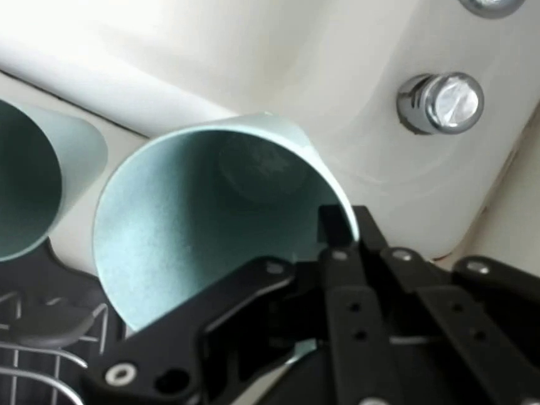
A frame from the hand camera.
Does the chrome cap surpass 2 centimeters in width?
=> yep
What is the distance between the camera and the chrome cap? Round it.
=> ~30 centimeters
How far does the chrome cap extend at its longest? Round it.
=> ~6 centimeters
